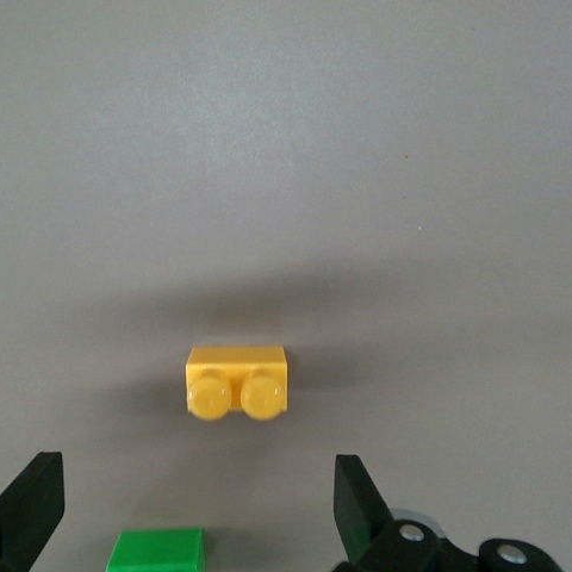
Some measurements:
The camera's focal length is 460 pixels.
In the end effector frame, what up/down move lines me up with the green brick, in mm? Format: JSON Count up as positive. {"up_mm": -136}
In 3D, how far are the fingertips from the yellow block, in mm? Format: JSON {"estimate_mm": 117}
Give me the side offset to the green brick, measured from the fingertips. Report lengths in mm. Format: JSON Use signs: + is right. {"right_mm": -51}
